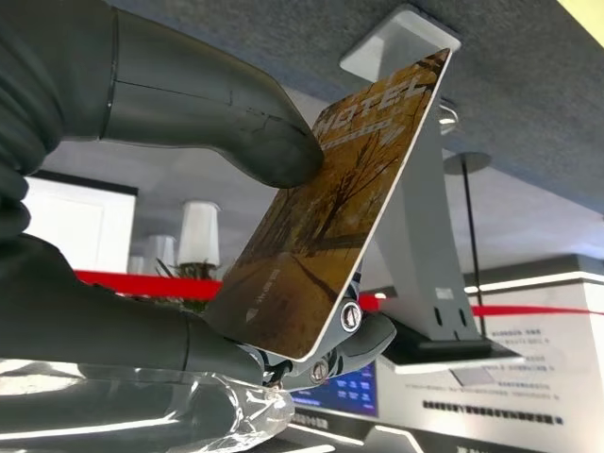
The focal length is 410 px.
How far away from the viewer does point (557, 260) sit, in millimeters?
4538 mm
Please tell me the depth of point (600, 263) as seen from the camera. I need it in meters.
4.613 m
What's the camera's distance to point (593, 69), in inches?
60.0 in
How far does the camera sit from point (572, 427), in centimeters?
398.0 cm
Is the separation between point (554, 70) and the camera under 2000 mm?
yes
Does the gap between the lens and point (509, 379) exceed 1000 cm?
no
